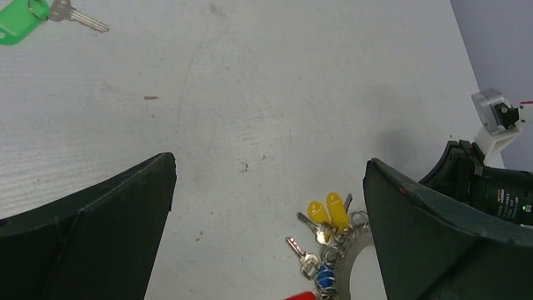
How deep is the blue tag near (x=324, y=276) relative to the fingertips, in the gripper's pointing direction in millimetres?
26
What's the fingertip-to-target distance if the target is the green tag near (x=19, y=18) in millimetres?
245
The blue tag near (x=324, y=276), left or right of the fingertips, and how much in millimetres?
right by 53
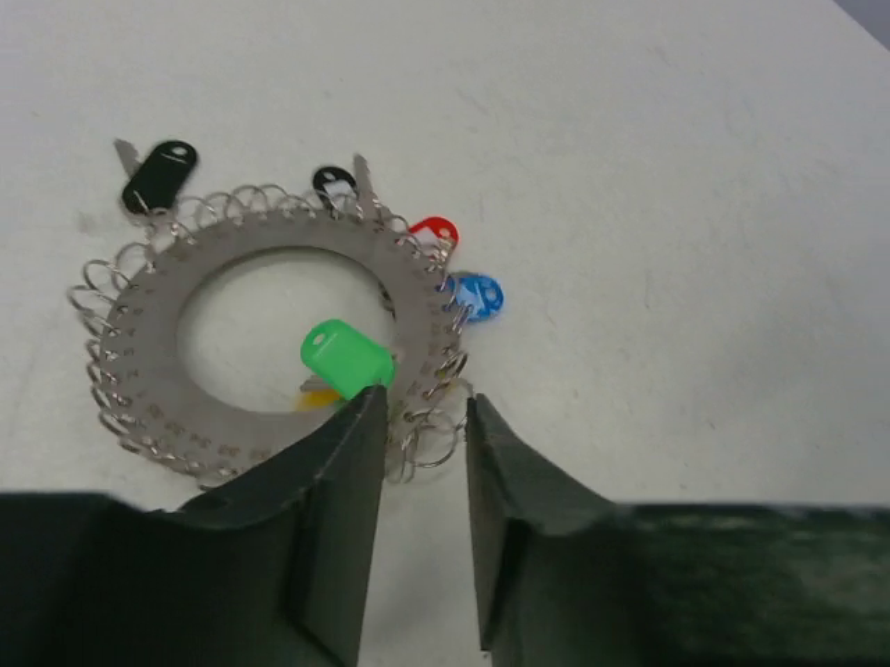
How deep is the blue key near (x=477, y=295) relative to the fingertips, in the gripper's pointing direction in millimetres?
103
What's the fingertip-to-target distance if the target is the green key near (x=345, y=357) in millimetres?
73
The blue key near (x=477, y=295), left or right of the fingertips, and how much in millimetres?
right by 21
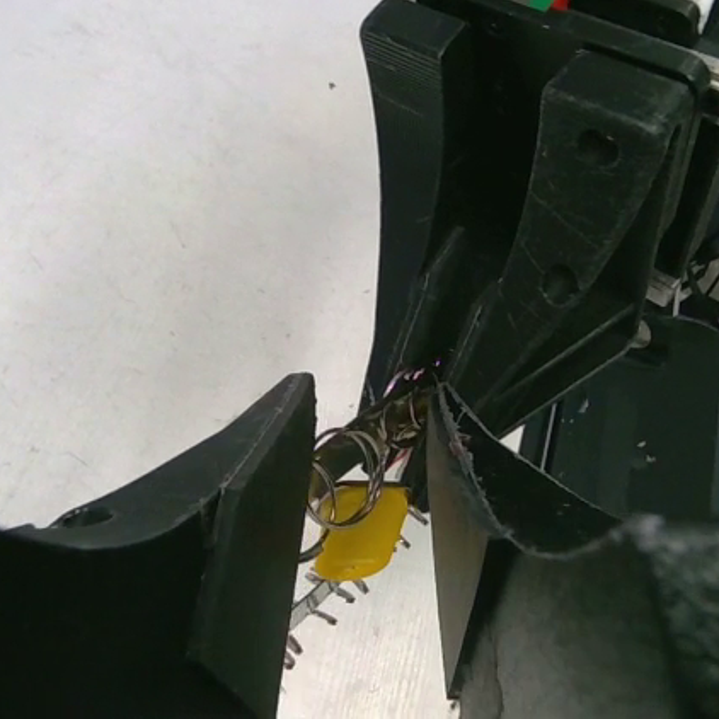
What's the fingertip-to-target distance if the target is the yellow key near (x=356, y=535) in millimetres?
49
